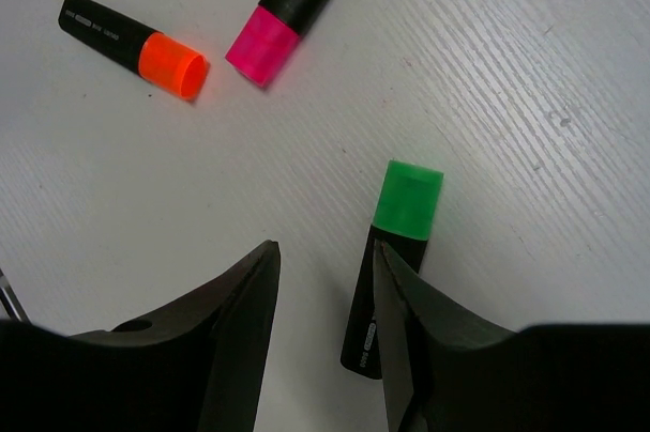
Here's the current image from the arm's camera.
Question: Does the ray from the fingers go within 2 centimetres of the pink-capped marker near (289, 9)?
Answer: No.

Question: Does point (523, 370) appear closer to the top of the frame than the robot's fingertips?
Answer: No.

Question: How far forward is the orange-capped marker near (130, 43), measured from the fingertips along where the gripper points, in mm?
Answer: 134 millimetres.

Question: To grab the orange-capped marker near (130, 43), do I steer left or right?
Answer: Left.

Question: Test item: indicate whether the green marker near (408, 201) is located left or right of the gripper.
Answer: Right.

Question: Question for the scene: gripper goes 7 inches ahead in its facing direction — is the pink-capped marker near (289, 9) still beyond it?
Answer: No.

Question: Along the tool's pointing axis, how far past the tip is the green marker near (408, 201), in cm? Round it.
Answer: 4 centimetres.

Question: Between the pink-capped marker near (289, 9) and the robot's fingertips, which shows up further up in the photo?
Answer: The pink-capped marker near (289, 9).

